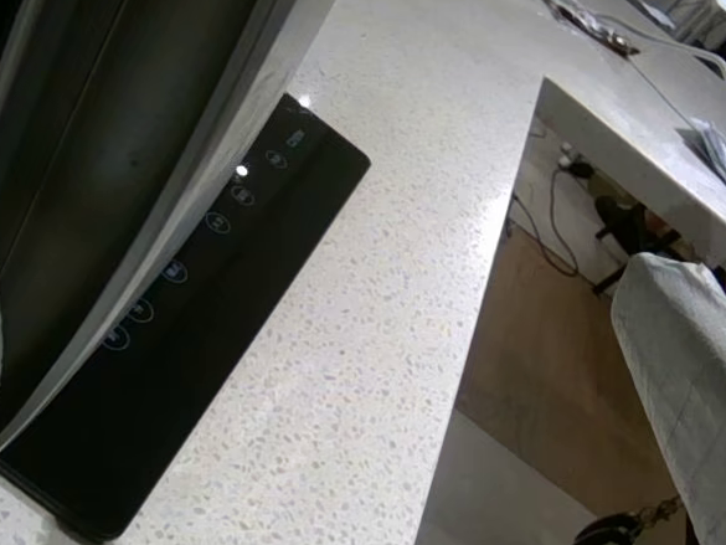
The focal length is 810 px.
How far off is the spot at <689, 202> from whoever took this picture? 837 mm
Which of these two is further from the camera: the spot at <291, 442>, the spot at <518, 526>? The spot at <518, 526>
Work out how far the spot at <291, 442> is from the spot at <266, 373>. 30 mm
Checking: how far is the spot at <129, 523> from my camera right now? 229 mm
Camera distance of the spot at <251, 436>? 285 mm
How far do you reckon the spot at <689, 202> is from the spot at <251, 436>? 664 mm
depth of the spot at <477, 541> 1526 mm
